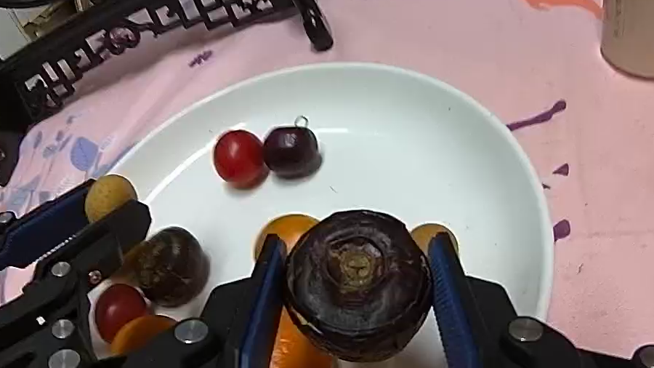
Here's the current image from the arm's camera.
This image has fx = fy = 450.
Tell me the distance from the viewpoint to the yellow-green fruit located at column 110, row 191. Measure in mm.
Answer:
Close to 155 millimeters.
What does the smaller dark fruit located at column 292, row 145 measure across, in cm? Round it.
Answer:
That'd be about 3 centimeters.
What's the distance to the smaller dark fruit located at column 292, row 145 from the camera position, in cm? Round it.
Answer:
Estimated at 24 centimeters.
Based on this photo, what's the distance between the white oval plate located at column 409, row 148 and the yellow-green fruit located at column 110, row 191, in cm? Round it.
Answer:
About 15 centimeters.
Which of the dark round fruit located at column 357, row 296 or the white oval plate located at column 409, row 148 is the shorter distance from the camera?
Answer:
The dark round fruit sits closer.
